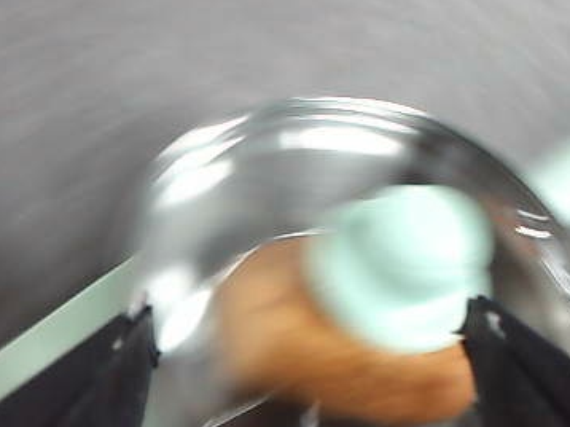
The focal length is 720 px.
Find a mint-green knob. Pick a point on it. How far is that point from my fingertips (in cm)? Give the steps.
Where the fingertips would meet: pixel (316, 322), depth ≈ 12.3 cm
Mint-green knob: pixel (400, 258), depth ≈ 18.9 cm
Ahead = object depth - fingertip depth = 18.9 - 12.3 = 6.6 cm
Right of the fingertips ≈ 2.2 cm
Down from the fingertips ≈ -0.1 cm
Distance = √(ahead² + right² + down²) = √(6.6² + 2.2² + (-0.1)²) = 7.0 cm
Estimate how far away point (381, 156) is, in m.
0.27
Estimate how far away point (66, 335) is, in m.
0.27
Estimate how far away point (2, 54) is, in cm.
41.5
